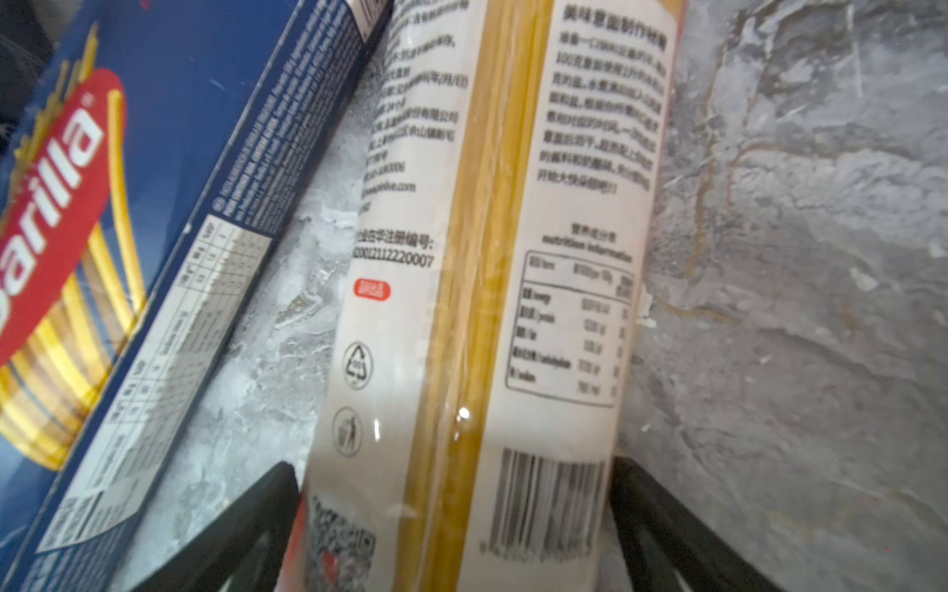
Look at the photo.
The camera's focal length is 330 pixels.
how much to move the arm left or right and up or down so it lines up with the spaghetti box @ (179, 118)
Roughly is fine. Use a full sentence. Depth aside, aligning with the spaghetti box @ (179, 118) needs a move of 68 millimeters left and 86 millimeters up.
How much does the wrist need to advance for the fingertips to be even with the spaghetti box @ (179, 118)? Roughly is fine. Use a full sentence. Looking down the gripper's axis, the fingertips are behind the spaghetti box @ (179, 118) by 33 millimeters.
